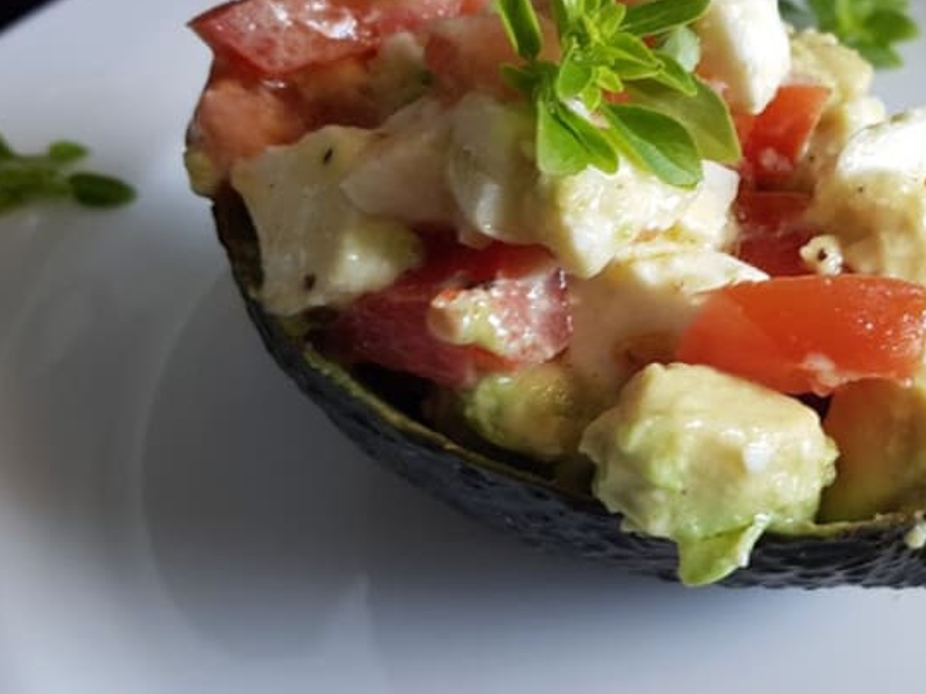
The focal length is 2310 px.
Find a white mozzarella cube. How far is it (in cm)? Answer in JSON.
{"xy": [642, 307], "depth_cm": 26.1}
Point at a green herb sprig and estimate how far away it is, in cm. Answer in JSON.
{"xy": [615, 71], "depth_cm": 25.8}
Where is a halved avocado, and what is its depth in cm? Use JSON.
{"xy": [586, 515], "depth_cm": 25.9}
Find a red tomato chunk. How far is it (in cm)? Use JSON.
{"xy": [338, 11], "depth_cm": 29.3}
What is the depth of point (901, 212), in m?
0.264
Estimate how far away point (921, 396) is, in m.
0.251
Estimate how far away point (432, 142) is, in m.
0.265
